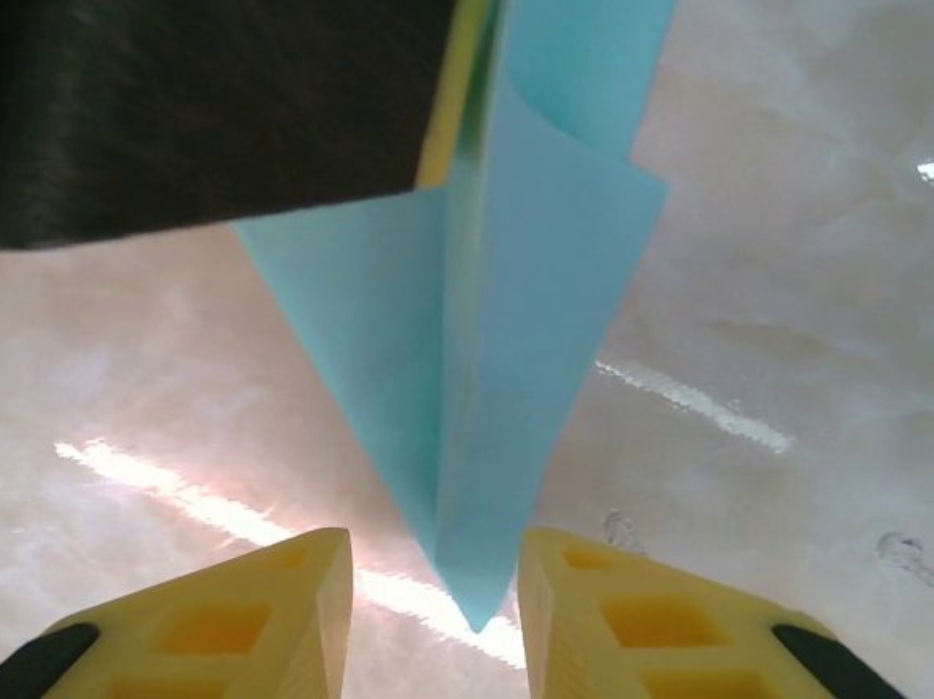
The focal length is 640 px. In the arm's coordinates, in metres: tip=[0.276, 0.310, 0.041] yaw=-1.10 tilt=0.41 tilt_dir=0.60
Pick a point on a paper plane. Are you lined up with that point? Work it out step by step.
Paper plane: pixel (513, 343)
Where the gripper would land: (444, 493)
Gap right in the picture ~ 0.013 m
Gap up in the picture ~ 0.028 m
Picture right, in the arm's axes = (cos(yaw), sin(yaw)) = (cos(-1.10), sin(-1.10)) = (0.454, -0.891)
Picture up, in the arm's axes = (-sin(yaw), cos(yaw)) = (0.891, 0.454)
Move = gap right * picture right + gap up * picture up = 0.013 * (0.454, -0.891) + 0.028 * (0.891, 0.454) = (0.031, 0.001) m
Goal = tip + move = (0.276, 0.310) + (0.031, 0.001) = (0.307, 0.311) m
Length of the move = sqrt(0.031**2 + 0.001**2) = 0.031 m
Lined up (within 0.02 m)? 0.031 >= 0.02, so no
